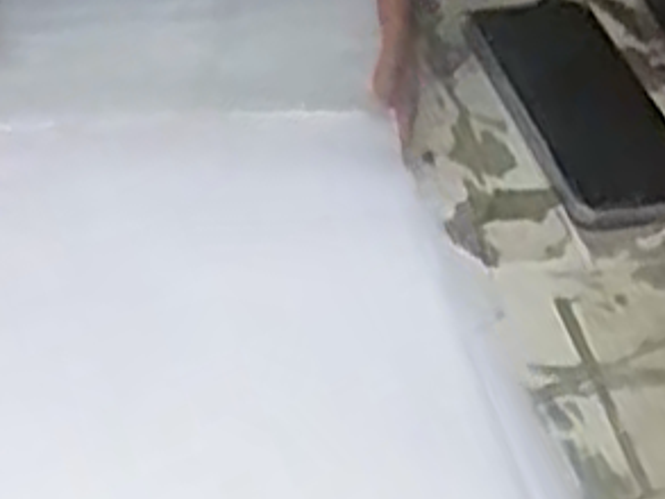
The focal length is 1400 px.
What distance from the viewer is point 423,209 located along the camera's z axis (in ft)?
2.316

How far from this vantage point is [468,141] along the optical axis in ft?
2.490

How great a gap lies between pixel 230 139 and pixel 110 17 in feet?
0.281

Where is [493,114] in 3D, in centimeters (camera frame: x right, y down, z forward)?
(8.7, -7.4, 77.5)

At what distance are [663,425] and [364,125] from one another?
201 mm

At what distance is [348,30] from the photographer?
699mm

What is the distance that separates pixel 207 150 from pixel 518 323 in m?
0.170

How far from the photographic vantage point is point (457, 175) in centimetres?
73.9

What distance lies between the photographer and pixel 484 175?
747 millimetres

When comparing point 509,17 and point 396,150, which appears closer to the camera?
point 396,150

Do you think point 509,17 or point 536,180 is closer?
point 536,180

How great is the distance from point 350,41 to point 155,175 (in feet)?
0.399

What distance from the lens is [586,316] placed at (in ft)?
2.274

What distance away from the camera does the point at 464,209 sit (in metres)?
0.724

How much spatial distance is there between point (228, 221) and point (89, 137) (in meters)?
0.080

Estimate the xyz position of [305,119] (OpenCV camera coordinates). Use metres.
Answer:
(-0.014, -0.066, 0.702)

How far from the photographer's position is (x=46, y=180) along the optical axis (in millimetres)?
655

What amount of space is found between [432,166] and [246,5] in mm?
129

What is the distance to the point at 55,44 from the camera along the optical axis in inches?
26.39

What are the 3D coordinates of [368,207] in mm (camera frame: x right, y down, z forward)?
(18, -21, 693)
